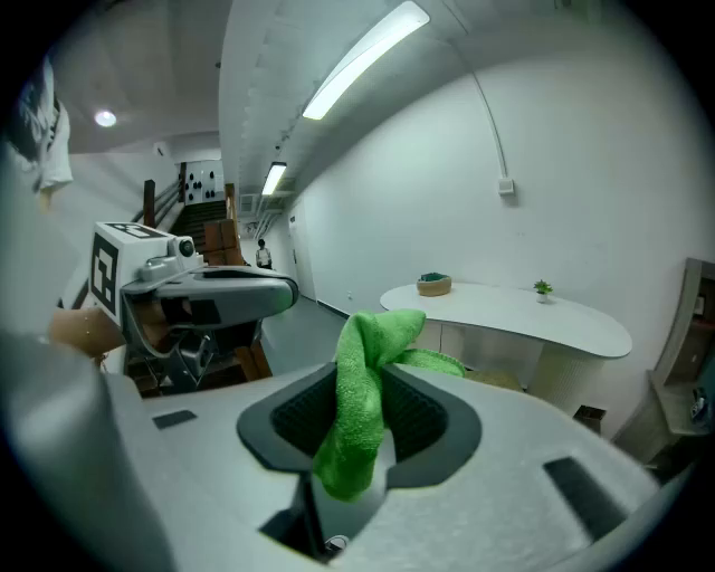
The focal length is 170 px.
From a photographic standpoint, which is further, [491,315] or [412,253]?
[412,253]

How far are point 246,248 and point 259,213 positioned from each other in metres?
1.028

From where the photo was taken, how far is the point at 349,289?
87.45 inches

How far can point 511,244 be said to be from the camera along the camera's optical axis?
75.0 cm

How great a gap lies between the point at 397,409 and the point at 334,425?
38mm

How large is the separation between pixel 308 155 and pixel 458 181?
2455 millimetres

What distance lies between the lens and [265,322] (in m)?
2.598

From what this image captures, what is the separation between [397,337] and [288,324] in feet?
8.802

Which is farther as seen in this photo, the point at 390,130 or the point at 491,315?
the point at 390,130

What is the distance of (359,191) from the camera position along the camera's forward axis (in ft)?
5.467

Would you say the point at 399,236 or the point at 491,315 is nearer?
the point at 491,315

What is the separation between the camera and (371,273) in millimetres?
1787

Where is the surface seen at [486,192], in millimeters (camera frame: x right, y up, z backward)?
(748, 528, -785)

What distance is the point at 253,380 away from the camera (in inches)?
32.90

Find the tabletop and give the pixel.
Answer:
[536,316]

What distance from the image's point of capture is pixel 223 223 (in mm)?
627

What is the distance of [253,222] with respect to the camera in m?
4.193

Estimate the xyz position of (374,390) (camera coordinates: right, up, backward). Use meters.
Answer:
(0.009, -0.067, -0.093)

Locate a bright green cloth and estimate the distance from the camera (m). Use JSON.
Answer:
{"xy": [363, 394], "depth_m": 0.086}
